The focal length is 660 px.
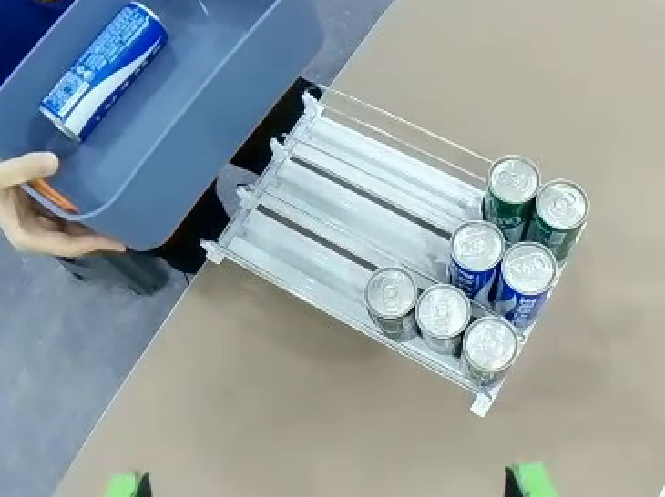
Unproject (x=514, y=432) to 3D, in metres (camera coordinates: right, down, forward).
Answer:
(0.197, 0.197, 0.670)

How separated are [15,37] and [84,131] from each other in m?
0.143

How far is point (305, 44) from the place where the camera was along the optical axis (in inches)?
25.17

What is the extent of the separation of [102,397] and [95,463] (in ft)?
3.314

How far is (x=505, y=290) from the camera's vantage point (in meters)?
0.605

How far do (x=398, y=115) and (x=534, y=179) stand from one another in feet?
0.838

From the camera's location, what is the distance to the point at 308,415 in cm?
71.3

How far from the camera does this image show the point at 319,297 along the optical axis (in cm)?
75.1

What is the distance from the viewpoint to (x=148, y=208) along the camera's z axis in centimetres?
57.5

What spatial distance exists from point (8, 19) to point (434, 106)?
52.1 centimetres

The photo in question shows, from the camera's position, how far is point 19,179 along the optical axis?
531mm

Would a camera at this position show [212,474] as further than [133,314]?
No

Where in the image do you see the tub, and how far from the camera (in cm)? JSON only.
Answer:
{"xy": [203, 17], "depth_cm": 70.1}

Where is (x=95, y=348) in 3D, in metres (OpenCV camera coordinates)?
(-0.656, 0.274, 1.726)

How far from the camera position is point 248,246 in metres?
0.786

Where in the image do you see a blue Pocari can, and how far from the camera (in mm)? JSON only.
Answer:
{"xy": [104, 70], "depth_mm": 646}

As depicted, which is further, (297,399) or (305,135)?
(305,135)

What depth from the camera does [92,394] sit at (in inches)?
66.07
